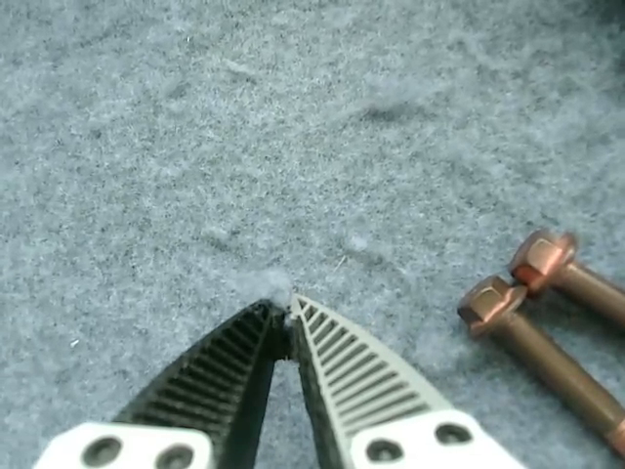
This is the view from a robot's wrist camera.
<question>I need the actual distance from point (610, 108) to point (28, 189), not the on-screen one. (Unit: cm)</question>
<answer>21cm.</answer>
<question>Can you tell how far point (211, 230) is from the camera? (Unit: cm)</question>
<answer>16cm.</answer>
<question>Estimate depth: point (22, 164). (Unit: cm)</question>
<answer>18cm.</answer>
